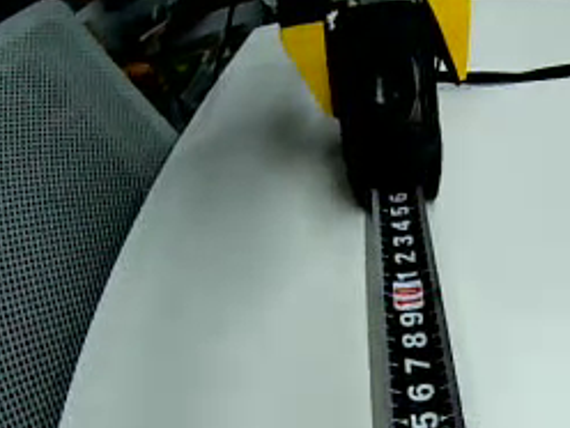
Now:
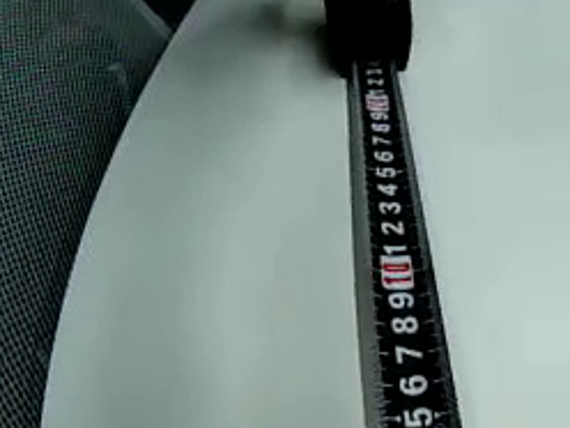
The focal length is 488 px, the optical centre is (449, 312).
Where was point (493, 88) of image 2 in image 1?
[535, 230]
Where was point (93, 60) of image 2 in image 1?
[91, 164]
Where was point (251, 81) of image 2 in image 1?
[259, 210]
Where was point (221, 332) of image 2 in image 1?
out of view
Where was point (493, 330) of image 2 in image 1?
out of view
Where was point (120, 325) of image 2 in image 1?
out of view
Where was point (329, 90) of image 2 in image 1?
[347, 225]
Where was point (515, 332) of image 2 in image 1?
out of view
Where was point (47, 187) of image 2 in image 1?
[35, 316]
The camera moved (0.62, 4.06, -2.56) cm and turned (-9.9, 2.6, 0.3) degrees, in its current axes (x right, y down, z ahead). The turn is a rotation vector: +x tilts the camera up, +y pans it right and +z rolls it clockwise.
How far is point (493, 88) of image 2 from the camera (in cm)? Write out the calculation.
Match in image 1: (535, 230)
Lens distortion: too large to triangulate
Estimated depth ≈ 22.2 cm
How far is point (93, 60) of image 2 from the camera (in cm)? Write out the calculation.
Match in image 1: (91, 164)
Lens distortion: too large to triangulate
Estimated depth ≈ 22.8 cm
